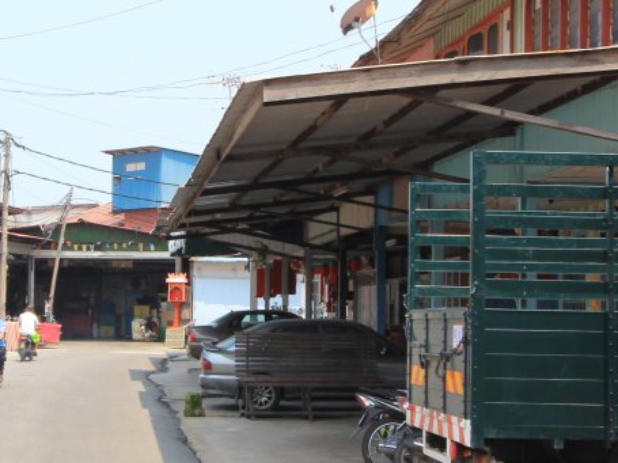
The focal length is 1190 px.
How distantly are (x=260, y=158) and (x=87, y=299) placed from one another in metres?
44.7

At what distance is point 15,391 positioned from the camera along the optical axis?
23.6 metres

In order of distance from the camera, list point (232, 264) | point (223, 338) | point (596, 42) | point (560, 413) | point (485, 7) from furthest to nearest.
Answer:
point (232, 264), point (223, 338), point (485, 7), point (596, 42), point (560, 413)

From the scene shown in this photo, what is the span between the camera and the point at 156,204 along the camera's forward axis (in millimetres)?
61034

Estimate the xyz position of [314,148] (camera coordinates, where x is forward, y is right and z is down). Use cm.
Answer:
(1627, 6, -113)

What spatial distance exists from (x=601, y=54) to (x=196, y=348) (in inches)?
824

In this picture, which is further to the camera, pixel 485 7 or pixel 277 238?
pixel 277 238

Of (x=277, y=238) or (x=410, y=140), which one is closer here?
(x=410, y=140)

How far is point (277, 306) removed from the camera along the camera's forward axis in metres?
46.5

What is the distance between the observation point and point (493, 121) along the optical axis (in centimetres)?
1539

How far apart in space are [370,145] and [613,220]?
8600 millimetres

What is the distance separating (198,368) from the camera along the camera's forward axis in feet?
99.0

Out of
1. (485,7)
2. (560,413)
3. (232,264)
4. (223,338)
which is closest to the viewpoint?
(560,413)

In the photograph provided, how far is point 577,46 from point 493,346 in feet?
29.1

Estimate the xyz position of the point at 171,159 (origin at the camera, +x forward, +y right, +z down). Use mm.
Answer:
(60922, -7103, -3723)

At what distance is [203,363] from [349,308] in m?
10.6

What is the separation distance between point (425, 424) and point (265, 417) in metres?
10.2

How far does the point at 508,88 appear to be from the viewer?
13276 mm

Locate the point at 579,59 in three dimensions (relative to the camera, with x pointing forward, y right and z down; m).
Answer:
(11.93, 2.62, -1.69)

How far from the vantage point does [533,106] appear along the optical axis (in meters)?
15.0

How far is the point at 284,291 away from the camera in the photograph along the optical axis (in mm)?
36380

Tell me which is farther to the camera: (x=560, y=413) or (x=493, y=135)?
(x=493, y=135)

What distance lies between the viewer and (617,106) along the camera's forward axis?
1335cm
